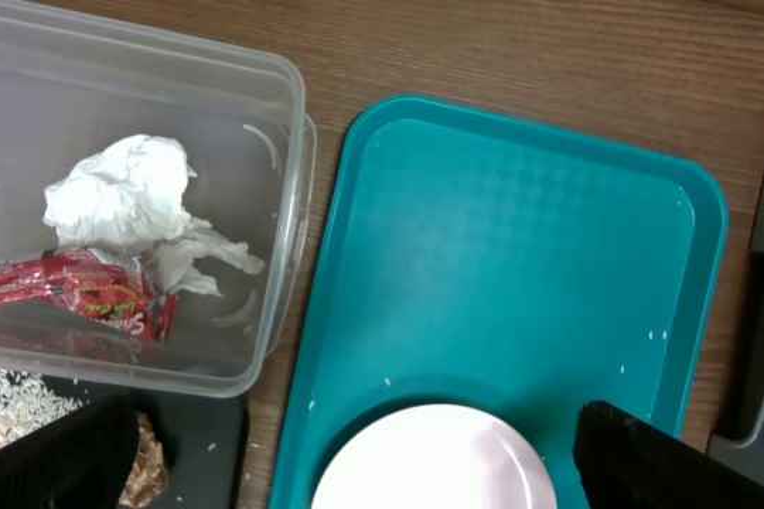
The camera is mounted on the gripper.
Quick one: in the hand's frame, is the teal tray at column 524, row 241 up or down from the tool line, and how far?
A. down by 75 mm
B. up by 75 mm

A. down by 75 mm

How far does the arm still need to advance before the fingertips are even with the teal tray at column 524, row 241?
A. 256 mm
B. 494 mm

A. 256 mm

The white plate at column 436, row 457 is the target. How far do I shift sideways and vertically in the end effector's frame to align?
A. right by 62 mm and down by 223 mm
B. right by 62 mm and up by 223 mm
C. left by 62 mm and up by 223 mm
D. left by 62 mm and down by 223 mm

A. right by 62 mm and down by 223 mm

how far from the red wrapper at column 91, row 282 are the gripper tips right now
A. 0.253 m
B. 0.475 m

A. 0.253 m

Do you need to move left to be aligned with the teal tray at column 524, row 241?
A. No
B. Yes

A. No

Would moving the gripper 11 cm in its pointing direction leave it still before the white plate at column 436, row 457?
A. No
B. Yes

B. Yes

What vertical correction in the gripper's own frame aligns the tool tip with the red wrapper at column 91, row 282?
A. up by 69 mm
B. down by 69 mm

B. down by 69 mm

